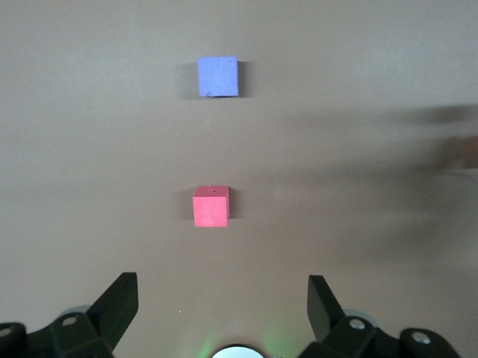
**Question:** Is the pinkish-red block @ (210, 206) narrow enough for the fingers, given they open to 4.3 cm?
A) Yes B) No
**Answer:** B

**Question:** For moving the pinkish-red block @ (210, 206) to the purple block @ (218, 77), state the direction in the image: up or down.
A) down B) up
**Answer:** B

